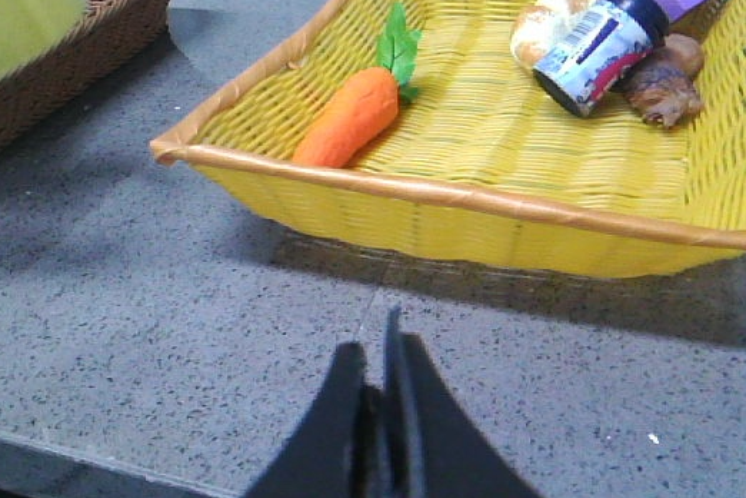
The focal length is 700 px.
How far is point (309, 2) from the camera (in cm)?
72.0
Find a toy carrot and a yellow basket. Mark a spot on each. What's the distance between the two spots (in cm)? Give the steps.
Toy carrot: pixel (363, 106), depth ≈ 44.3 cm
Yellow basket: pixel (488, 175), depth ≈ 42.6 cm
Offset across the image ≈ 8.7 cm
Depth offset = 44.3 - 42.6 = 1.7 cm
Straight-line distance = √(offset across the image² + depth offset²) = √(8.7² + 1.7²) = 8.9 cm
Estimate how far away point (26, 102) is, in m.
0.50
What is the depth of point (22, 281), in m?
0.39
